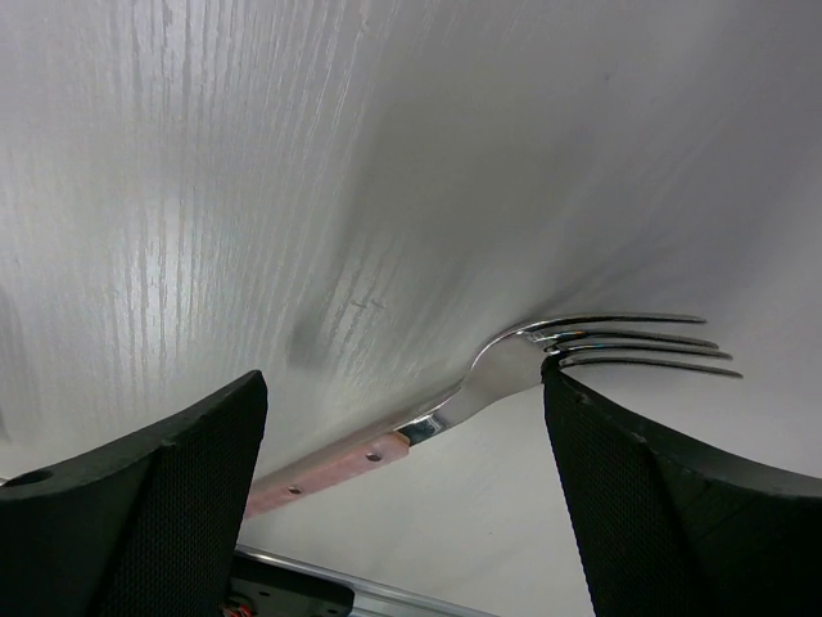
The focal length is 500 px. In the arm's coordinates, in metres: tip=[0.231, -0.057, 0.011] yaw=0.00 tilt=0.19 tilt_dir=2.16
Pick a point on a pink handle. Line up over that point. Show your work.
Pink handle: pixel (272, 491)
Where the gripper would land: (403, 367)
Gap right in the image ≈ -0.058 m
Gap up in the image ≈ -0.087 m
Image right, in the arm's axes = (cos(yaw), sin(yaw)) = (cos(0.00), sin(0.00)) = (1.000, 0.000)
Image up, in the arm's axes = (-sin(yaw), cos(yaw)) = (0.000, 1.000)
Move = gap right × image right + gap up × image up = -0.058 × (1.000, 0.000) + (-0.087) × (0.000, 1.000) = (-0.058, -0.087) m
Goal = tip + move = (0.231, -0.057) + (-0.058, -0.087) = (0.173, -0.144) m
Distance to move = √((-0.058)² + (-0.087)²) = 0.105 m
Lined up before the move (within 0.02 m)? 0.105 ≥ 0.02, so no
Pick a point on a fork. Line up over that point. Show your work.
Fork: pixel (504, 369)
Where the gripper would land: (403, 367)
Gap right in the image ≈ 0.030 m
Gap up in the image ≈ 0.003 m
Image right, in the arm's axes = (cos(yaw), sin(yaw)) = (cos(0.00), sin(0.00)) = (1.000, 0.000)
Image up, in the arm's axes = (-sin(yaw), cos(yaw)) = (0.000, 1.000)
Move = gap right × image right + gap up × image up = 0.030 × (1.000, 0.000) + 0.003 × (0.000, 1.000) = (0.030, 0.003) m
Goal = tip + move = (0.231, -0.057) + (0.030, 0.003) = (0.261, -0.054) m
Distance to move = √(0.030² + 0.003²) = 0.030 m
Lined up before the move (within 0.02 m)? 0.030 ≥ 0.02, so no
